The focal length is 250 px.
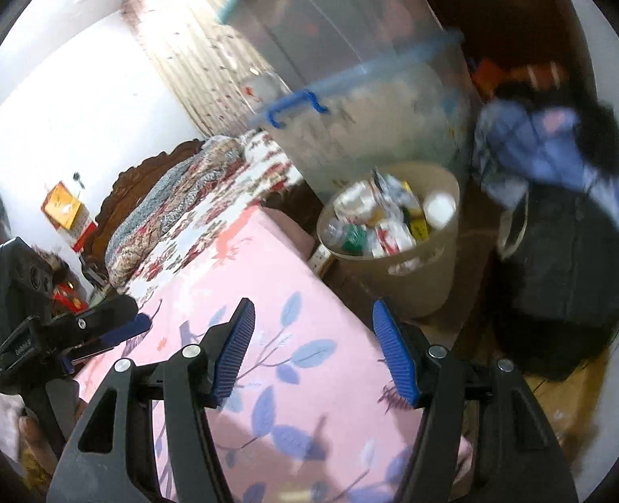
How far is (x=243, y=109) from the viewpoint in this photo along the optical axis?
5.067ft

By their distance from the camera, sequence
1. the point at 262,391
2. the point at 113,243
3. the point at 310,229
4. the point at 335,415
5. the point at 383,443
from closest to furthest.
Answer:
the point at 383,443, the point at 335,415, the point at 262,391, the point at 310,229, the point at 113,243

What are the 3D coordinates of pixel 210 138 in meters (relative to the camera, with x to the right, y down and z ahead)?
(-0.987, -1.116, 2.139)

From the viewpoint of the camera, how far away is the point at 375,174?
0.322 m

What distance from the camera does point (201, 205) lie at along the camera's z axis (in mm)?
1367

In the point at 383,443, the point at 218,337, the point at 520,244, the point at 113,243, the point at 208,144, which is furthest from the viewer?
the point at 208,144

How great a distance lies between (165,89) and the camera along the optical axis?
1877 millimetres

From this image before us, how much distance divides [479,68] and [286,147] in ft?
2.788

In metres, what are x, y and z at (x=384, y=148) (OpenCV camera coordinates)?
(0.134, -0.184, 0.402)

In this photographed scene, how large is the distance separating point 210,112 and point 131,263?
1471 mm

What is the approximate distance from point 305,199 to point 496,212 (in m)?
0.545

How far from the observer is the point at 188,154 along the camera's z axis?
86.21 inches

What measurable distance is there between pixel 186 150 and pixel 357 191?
8.034ft

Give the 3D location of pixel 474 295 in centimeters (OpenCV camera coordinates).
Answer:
(30.3, 8.2, 37.6)

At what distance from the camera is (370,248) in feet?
1.066

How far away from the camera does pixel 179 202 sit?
147.3 centimetres

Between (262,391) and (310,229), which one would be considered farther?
(310,229)

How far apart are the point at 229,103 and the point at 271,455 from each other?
2.003 meters

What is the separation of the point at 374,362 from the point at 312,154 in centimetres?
48.7

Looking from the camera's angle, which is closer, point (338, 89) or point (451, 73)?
point (338, 89)

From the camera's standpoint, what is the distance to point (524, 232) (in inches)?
14.41

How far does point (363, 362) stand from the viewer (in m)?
0.178
